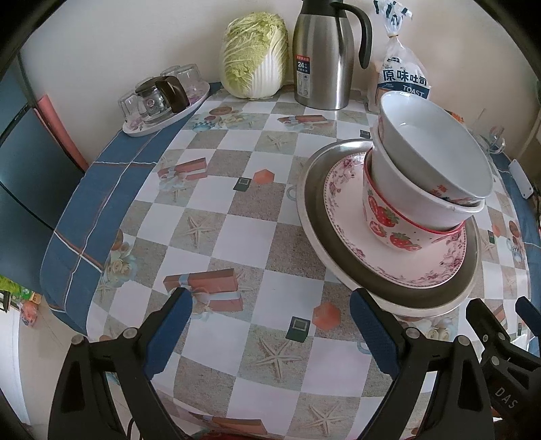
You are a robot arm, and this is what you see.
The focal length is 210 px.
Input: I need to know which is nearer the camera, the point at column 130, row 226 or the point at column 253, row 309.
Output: the point at column 253, row 309
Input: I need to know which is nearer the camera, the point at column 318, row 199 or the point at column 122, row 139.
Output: the point at column 318, row 199
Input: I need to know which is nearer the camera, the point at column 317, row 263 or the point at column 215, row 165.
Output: the point at column 317, row 263
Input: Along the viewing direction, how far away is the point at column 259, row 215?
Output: 261 mm
